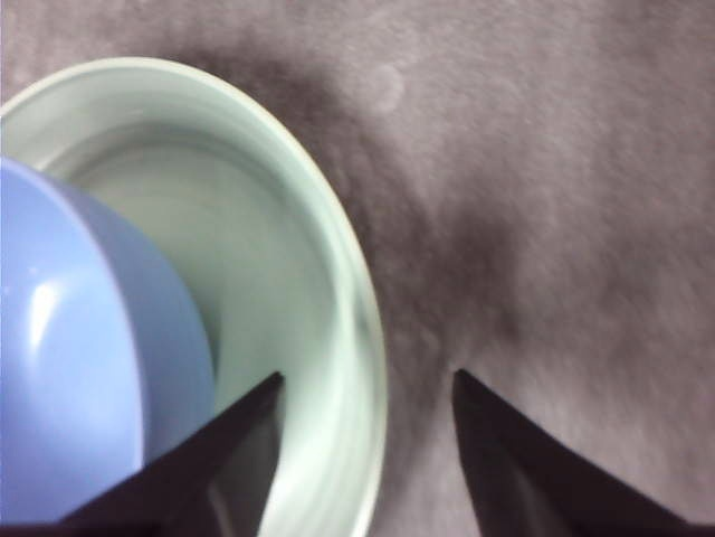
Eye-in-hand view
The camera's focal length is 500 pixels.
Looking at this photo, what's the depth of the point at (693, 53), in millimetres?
Somewhere near 132 millimetres.
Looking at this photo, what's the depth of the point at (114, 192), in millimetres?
Somewhere near 197 millimetres.
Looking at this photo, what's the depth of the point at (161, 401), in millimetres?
Somewhere near 112 millimetres.
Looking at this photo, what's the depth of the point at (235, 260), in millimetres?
Somewhere near 176 millimetres.
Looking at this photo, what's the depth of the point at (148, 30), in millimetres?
Somewhere near 199 millimetres.
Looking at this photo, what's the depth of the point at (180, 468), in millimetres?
Somewhere near 80 millimetres.
